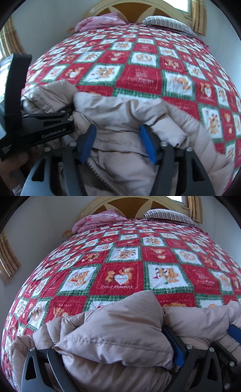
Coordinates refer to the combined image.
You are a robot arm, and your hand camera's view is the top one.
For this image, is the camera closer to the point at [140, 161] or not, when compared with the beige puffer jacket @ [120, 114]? Yes
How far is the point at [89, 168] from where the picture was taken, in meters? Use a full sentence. The point at [89, 168] appears at a camera distance of 0.087 m.
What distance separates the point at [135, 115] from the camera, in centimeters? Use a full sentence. From the lens, the point at [135, 115] is about 11.4 cm away.
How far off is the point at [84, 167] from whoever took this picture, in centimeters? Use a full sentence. The distance from the camera to the point at [84, 167] is 8.6 cm.
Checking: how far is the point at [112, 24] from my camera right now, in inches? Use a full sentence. The z-distance from the camera to the point at [112, 24] is 28.2 in.
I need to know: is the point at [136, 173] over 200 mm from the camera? No
